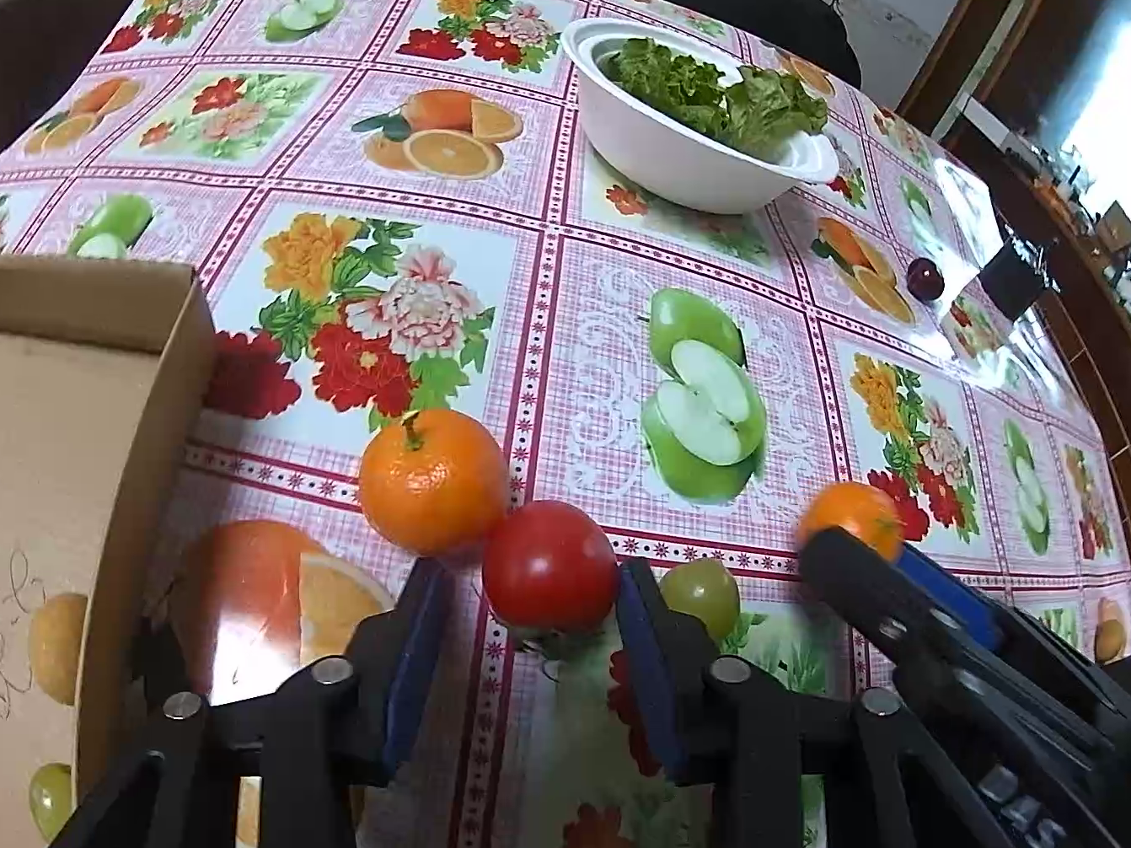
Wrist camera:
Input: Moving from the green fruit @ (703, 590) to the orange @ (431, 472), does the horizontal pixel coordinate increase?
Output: no
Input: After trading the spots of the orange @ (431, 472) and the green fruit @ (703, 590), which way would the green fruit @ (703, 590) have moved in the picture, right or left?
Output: left
